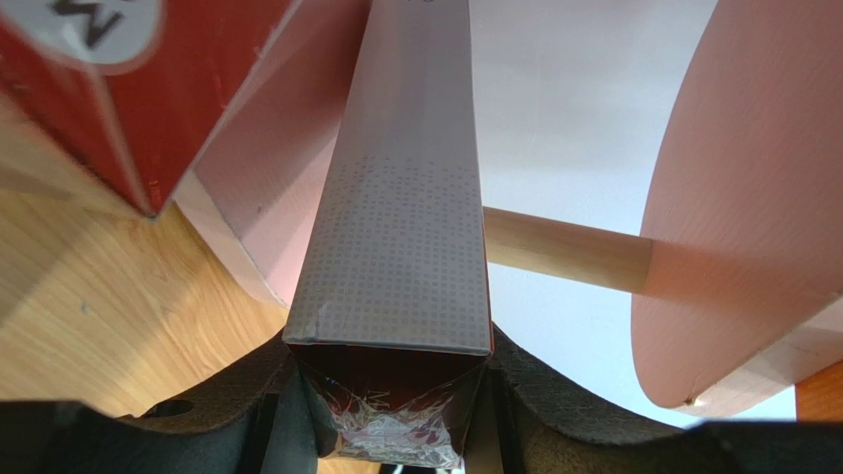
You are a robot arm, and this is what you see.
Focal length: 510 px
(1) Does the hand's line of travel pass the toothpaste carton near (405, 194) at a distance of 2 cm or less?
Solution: No.
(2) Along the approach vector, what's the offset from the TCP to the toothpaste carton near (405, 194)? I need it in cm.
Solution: 0.9 cm.
